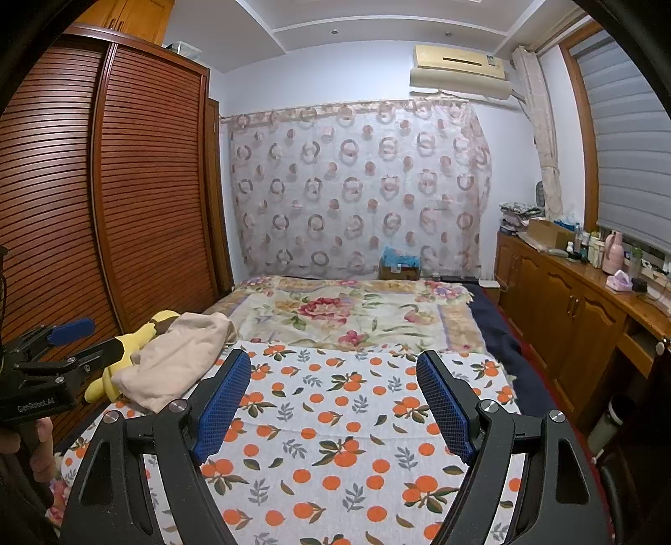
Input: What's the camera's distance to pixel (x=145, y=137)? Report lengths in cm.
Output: It's about 75.4 centimeters away.
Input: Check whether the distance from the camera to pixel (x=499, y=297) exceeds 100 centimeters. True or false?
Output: True
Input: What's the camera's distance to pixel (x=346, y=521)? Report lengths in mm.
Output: The camera is 266 millimeters from pixel (x=346, y=521).
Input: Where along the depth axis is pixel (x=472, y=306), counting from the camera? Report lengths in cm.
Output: Around 127.7 centimeters.
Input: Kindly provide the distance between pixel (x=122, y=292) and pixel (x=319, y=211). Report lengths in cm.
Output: Close to 174.9 centimeters.
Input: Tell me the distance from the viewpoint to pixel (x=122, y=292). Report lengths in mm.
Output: Maybe 766 millimeters.
